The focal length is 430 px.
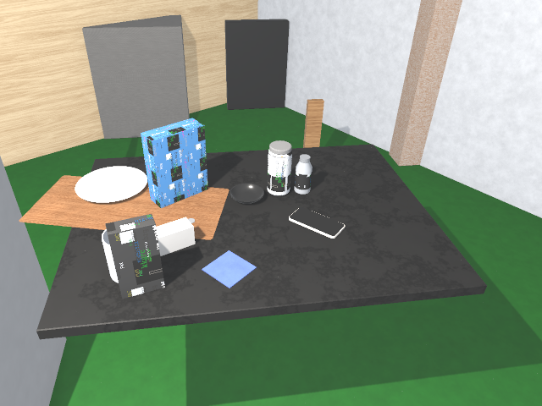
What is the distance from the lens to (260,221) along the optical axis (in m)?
1.172

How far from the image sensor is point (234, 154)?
148.4 cm

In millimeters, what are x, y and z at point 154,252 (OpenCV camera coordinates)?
(-242, 103, 892)

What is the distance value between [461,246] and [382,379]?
1085 mm

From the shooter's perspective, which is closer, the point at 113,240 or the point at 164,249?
the point at 113,240

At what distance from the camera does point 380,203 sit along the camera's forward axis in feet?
4.142

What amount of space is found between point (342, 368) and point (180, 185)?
1115 mm

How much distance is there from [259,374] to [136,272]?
3.545ft

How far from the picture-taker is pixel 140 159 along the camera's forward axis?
1434 millimetres

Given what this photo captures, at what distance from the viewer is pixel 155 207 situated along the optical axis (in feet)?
3.961

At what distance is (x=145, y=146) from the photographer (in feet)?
3.713

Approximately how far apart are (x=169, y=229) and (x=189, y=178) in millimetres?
232

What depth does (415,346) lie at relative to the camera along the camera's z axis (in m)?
1.941

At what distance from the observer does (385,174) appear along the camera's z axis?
1.401m

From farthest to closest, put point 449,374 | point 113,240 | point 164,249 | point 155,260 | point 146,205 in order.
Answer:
point 449,374 → point 146,205 → point 164,249 → point 155,260 → point 113,240

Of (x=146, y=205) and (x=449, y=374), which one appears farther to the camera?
(x=449, y=374)

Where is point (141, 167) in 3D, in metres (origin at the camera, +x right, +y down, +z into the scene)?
(-0.422, -0.117, 1.392)

